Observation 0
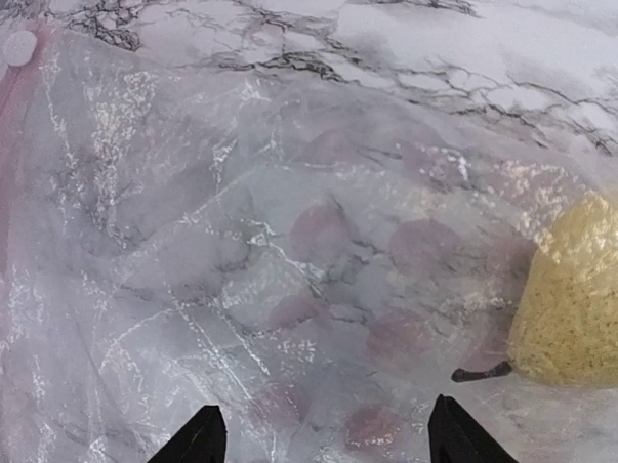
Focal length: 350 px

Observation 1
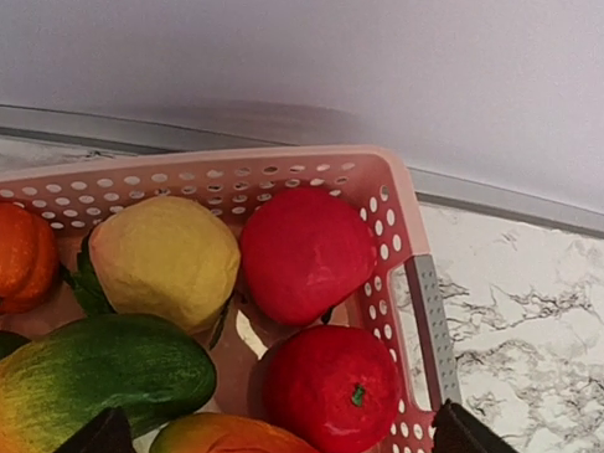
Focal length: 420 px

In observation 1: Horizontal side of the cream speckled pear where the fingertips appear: right
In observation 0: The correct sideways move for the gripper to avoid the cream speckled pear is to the left.
